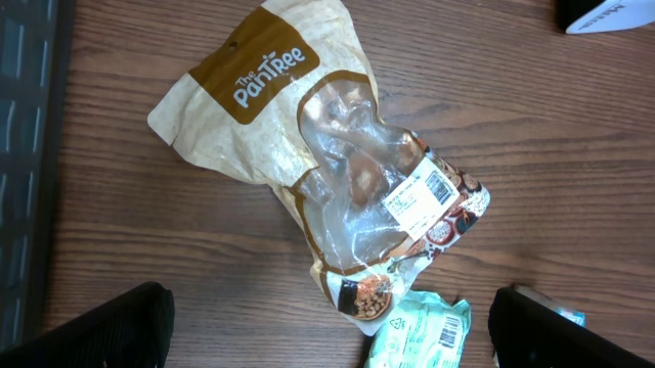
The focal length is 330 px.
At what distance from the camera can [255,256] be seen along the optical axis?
0.835 feet

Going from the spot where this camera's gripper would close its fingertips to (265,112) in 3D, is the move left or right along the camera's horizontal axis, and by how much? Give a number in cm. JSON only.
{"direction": "left", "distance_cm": 3.7}

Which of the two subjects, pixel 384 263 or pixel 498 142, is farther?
pixel 498 142

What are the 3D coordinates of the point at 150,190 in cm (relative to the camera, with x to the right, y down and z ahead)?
(-12.8, 0.5, 23.8)

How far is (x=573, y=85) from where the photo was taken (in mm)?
291

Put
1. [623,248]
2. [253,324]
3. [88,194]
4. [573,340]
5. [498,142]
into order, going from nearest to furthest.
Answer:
[573,340]
[88,194]
[253,324]
[498,142]
[623,248]

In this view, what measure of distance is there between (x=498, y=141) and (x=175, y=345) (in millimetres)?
307

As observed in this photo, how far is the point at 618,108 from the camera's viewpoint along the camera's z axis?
30.0 cm

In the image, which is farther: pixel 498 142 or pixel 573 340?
pixel 498 142

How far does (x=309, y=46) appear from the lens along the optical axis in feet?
0.699

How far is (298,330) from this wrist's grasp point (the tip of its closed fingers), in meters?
0.190

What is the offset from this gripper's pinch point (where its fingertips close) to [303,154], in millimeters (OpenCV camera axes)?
(-15, -52, 112)

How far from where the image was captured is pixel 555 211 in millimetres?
297

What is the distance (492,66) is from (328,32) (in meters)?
0.148

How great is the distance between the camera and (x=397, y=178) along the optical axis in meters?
0.231

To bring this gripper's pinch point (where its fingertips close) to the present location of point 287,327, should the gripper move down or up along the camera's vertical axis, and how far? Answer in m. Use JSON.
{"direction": "down", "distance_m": 0.080}

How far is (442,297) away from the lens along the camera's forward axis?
0.933 ft

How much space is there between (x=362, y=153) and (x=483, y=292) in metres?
0.172

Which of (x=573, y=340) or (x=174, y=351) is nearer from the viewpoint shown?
(x=573, y=340)

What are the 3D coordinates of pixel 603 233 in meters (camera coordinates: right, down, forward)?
(0.257, 0.046, 0.308)

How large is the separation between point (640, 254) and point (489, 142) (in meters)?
0.196

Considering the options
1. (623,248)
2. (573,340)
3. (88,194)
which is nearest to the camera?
(573,340)

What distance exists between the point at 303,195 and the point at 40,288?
0.593ft

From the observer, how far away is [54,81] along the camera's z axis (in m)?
0.199

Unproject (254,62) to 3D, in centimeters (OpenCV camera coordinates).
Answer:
(-4.6, -7.5, 20.6)

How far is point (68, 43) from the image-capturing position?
21.4cm

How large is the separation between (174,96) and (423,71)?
0.187m
